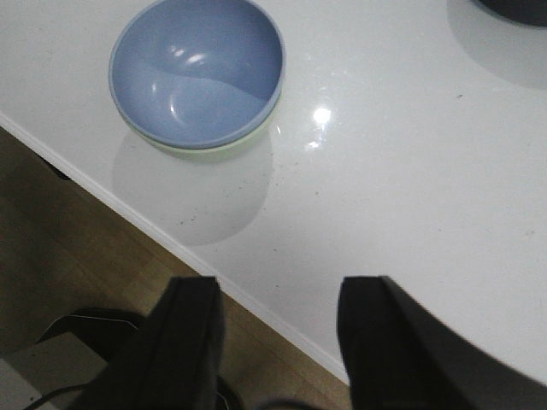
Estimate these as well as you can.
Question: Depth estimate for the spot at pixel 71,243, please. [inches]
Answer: 48.2 inches, roughly.

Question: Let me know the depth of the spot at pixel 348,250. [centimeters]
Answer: Approximately 34.1 centimeters.

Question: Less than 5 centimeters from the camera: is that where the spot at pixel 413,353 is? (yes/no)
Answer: No

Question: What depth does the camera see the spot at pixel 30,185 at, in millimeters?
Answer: I'd say 1291 millimeters.

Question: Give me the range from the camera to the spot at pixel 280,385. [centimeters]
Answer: 101.1 centimeters or so.

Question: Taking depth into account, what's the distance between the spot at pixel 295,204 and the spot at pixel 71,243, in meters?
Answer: It's about 1.063 meters.

